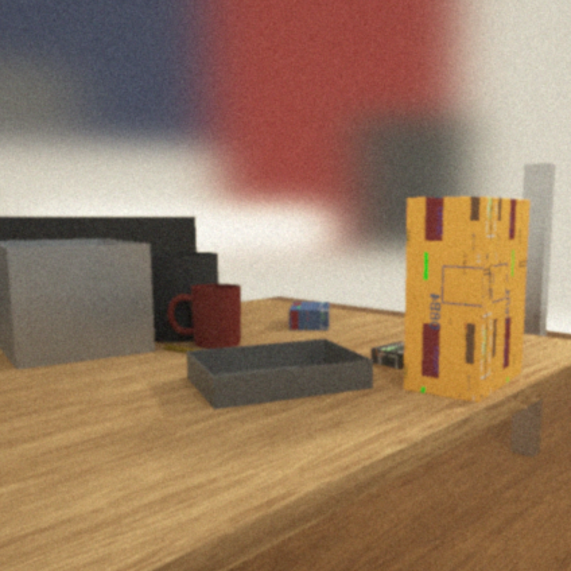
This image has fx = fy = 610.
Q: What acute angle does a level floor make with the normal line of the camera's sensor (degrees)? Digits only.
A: 7
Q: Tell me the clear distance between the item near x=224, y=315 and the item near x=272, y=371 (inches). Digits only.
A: 6
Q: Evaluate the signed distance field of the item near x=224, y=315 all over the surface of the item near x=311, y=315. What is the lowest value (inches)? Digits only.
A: 5
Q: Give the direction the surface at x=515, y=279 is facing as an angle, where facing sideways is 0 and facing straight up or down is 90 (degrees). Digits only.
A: 0
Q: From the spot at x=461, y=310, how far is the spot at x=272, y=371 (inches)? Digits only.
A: 9
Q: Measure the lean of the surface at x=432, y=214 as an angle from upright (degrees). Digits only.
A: 0
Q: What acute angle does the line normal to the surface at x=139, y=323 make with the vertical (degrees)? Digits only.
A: 90
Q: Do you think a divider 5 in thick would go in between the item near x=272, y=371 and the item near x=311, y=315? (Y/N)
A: Y
